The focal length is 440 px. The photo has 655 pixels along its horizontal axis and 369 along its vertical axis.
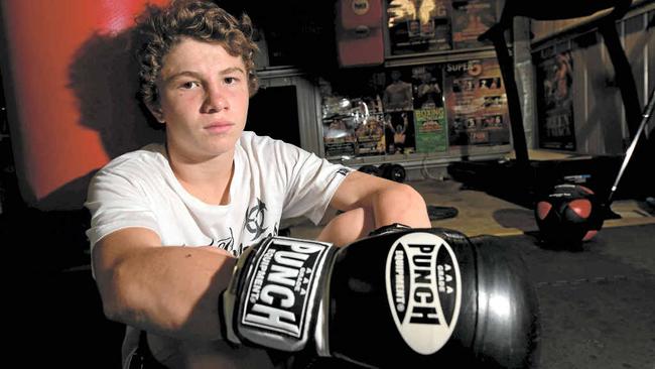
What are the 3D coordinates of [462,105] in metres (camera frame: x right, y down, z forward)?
(1.38, -0.81, 4.50)

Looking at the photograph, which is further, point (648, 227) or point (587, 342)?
point (648, 227)

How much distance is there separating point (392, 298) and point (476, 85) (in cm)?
437

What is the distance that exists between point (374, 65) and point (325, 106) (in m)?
0.71

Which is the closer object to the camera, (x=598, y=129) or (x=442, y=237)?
(x=442, y=237)

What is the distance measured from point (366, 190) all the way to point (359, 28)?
9.87 feet

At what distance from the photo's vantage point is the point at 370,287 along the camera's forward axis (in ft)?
1.66

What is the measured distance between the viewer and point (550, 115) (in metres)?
4.23

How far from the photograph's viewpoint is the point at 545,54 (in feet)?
13.9

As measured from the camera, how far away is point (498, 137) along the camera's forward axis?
14.9 feet

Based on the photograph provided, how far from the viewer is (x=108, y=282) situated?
568 mm

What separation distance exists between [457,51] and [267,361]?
426cm

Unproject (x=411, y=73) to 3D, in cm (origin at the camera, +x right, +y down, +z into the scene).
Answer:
(86, -114, 449)

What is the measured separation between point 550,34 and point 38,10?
165 inches

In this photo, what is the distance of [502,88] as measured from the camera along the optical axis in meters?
4.45

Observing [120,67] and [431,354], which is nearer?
[431,354]

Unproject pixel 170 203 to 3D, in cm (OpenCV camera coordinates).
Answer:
(-33, 4, 93)

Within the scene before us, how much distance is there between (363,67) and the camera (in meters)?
4.34

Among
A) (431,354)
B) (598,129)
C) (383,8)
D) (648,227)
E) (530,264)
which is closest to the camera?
(431,354)

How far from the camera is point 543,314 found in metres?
1.24

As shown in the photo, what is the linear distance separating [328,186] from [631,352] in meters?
0.79

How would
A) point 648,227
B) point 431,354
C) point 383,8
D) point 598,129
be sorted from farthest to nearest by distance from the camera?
1. point 383,8
2. point 598,129
3. point 648,227
4. point 431,354

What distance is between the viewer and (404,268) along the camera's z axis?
1.68ft
